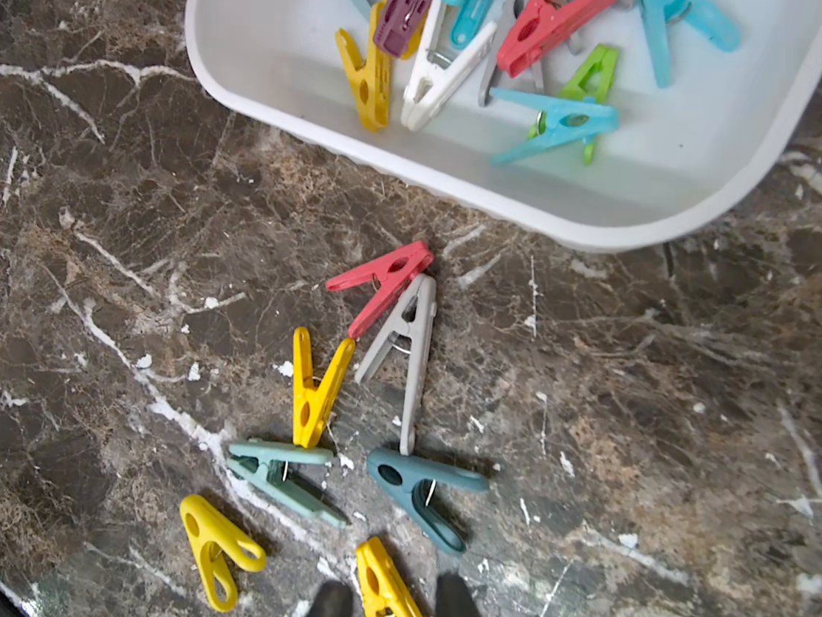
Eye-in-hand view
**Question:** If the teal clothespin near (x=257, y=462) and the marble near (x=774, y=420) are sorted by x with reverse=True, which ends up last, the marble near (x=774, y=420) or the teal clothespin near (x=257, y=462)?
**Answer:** the teal clothespin

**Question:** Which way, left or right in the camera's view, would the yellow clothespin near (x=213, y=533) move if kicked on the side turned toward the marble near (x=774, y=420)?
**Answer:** left

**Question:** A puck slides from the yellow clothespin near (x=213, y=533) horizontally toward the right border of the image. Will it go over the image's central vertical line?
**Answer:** yes

